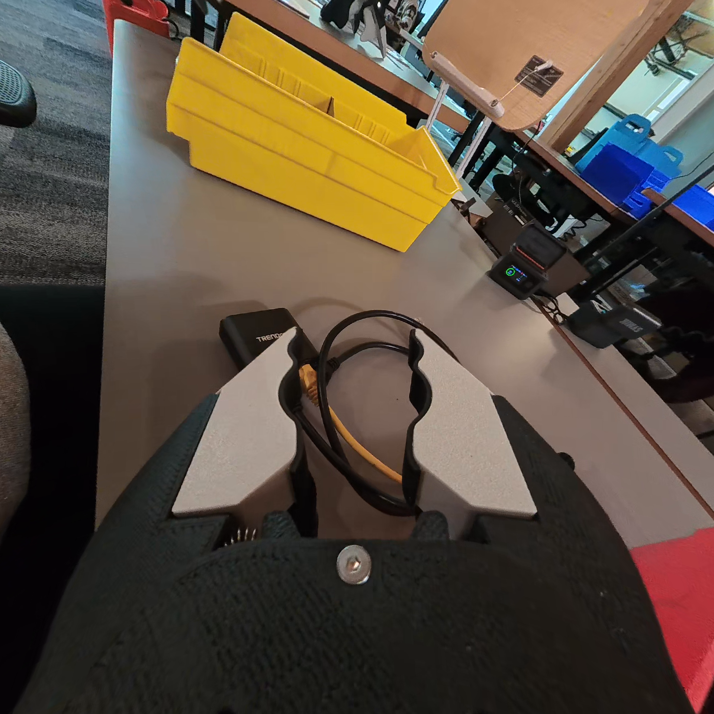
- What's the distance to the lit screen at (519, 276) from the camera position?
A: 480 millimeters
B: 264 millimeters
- A
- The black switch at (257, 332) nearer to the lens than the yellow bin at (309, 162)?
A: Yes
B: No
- A
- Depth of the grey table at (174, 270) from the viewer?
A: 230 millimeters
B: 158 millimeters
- A
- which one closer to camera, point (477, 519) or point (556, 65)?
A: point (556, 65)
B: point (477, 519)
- B
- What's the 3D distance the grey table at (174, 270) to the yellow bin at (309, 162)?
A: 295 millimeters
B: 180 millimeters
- B
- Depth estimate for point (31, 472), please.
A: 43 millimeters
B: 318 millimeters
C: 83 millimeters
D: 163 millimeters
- D
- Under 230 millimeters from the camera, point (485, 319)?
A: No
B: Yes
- A
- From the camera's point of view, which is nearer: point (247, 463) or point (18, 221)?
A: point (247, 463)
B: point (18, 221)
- A
